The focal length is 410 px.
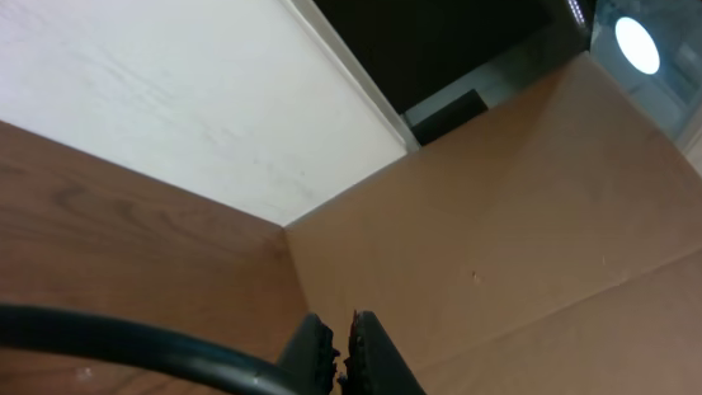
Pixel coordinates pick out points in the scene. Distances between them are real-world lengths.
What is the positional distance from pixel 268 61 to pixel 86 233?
329 millimetres

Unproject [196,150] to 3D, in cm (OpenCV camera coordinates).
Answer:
(-25.6, -7.8, 67.1)

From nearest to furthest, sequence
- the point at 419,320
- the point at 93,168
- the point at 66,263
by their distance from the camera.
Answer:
the point at 66,263
the point at 93,168
the point at 419,320

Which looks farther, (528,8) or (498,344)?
(528,8)

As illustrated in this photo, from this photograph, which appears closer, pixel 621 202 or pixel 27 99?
pixel 27 99

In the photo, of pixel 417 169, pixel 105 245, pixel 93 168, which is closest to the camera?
pixel 105 245

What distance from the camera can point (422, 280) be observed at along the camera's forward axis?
85.9 cm

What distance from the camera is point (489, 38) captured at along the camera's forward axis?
0.900 metres

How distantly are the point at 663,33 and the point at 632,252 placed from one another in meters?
1.849

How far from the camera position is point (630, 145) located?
755 millimetres

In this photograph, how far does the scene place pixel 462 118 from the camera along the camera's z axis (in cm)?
91.7

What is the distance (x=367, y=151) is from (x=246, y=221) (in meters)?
0.301

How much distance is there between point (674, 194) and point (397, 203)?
1.622 feet

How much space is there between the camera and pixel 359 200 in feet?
3.191

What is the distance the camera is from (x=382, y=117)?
2.601ft

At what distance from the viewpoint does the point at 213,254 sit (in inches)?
28.93

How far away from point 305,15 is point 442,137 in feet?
1.582

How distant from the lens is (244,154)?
72.7 cm

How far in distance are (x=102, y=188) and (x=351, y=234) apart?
20.92 inches

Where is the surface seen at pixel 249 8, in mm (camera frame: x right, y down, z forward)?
(-123, -228, 487)

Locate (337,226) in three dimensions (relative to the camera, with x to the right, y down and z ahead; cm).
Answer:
(-3.4, 6.9, 98.0)

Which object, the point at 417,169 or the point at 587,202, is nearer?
the point at 587,202

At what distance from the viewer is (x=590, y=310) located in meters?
0.717
